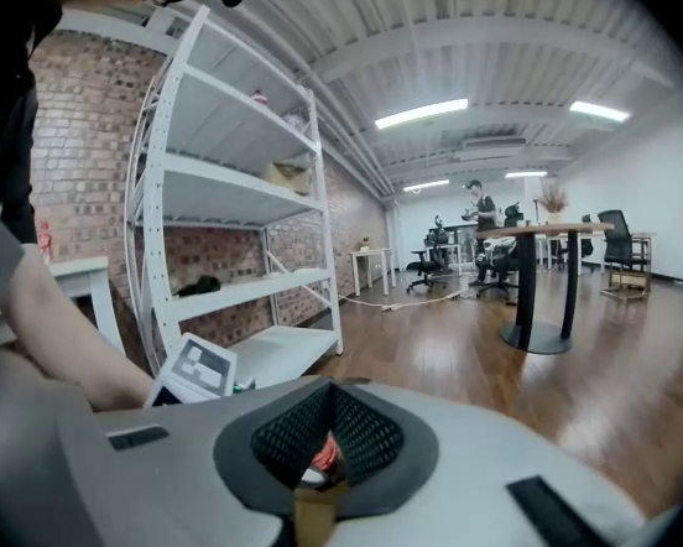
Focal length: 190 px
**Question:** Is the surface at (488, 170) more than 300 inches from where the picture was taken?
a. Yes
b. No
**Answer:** b. No

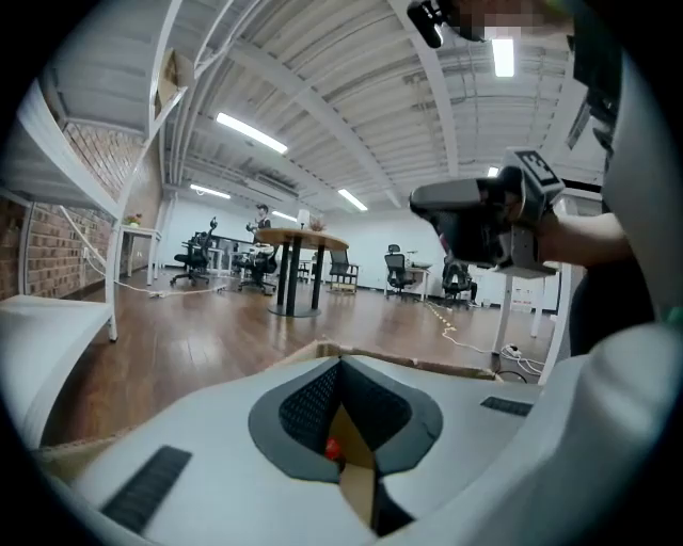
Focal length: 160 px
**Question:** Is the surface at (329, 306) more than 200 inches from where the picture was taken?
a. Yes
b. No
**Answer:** b. No

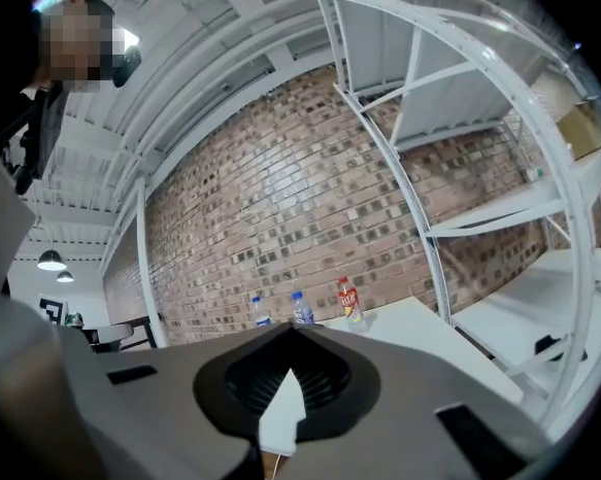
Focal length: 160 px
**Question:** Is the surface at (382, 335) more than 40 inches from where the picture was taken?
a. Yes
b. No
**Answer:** b. No

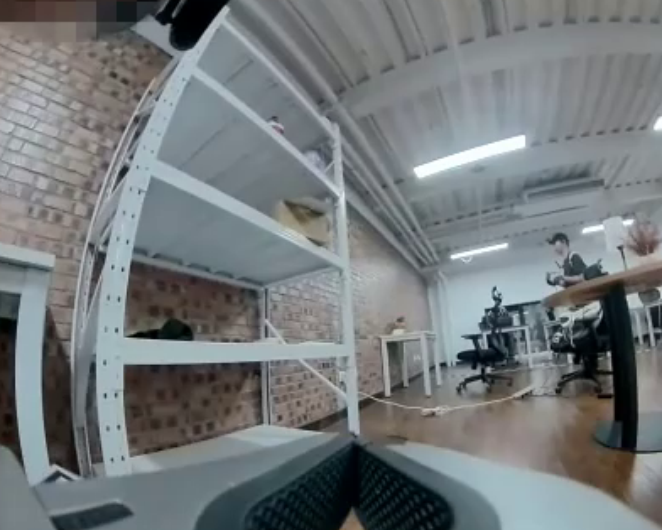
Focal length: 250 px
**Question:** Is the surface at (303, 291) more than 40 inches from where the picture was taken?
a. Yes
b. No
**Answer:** a. Yes

